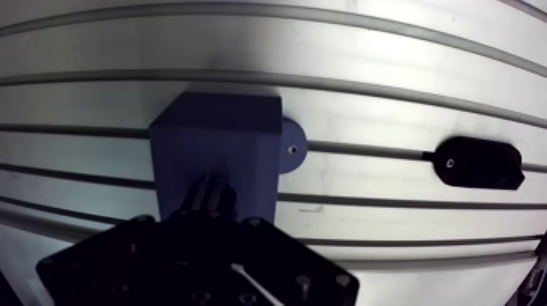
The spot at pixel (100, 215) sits 28.4 centimeters from the camera.
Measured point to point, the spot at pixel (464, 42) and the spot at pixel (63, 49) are 32.8 centimeters apart.
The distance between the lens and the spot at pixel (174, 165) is 17.3 centimeters.
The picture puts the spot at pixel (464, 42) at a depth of 20.2 centimeters.
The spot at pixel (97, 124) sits 23.7 centimeters from the camera.
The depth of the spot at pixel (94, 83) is 22.0 centimeters.
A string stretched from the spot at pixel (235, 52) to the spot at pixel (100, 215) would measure 21.3 centimeters.
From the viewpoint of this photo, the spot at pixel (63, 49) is 20.6 centimeters away.
